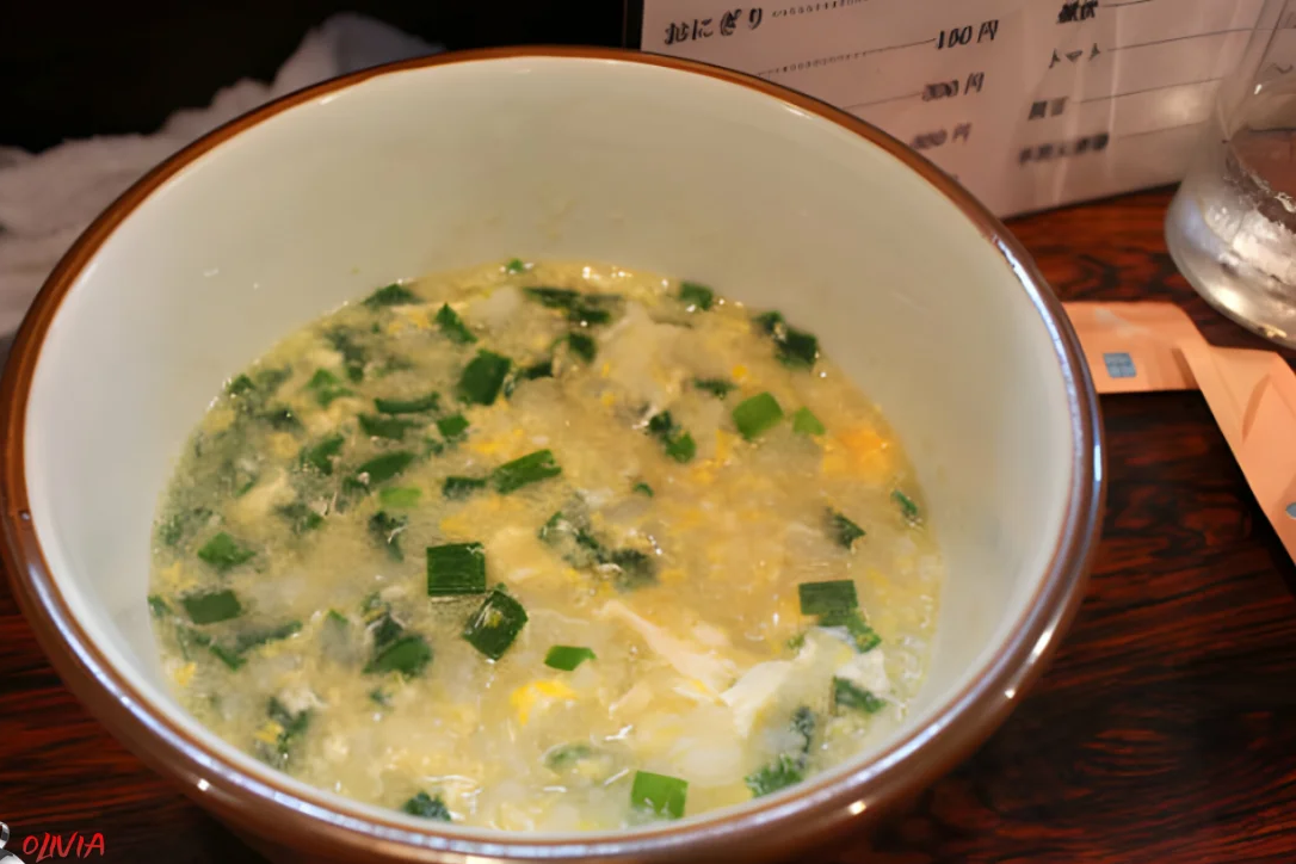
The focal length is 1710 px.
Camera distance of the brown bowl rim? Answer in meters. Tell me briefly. The brown bowl rim appears at a camera distance of 0.229 m.
